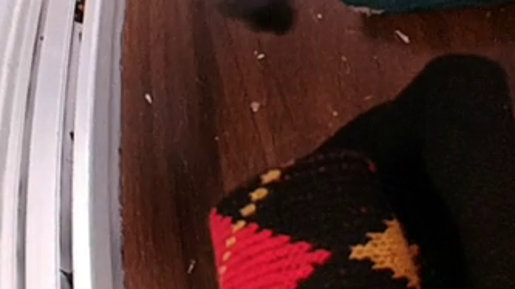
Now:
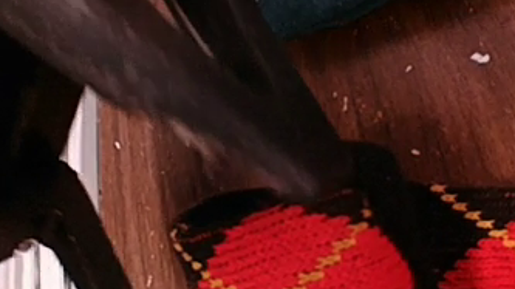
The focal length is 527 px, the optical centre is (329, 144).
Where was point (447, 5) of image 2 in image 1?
out of view
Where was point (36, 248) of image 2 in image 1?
[24, 208]
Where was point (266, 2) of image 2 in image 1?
out of view
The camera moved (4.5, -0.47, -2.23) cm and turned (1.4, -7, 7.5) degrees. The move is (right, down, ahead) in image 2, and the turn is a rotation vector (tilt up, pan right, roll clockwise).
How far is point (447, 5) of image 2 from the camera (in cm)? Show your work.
Same point in image 1: out of view, so can't triangulate
Depth: about 13.1 cm
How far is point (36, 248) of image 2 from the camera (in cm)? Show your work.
Same point in image 1: (24, 208)
Lens distortion: too large to triangulate
Depth: about 22.1 cm
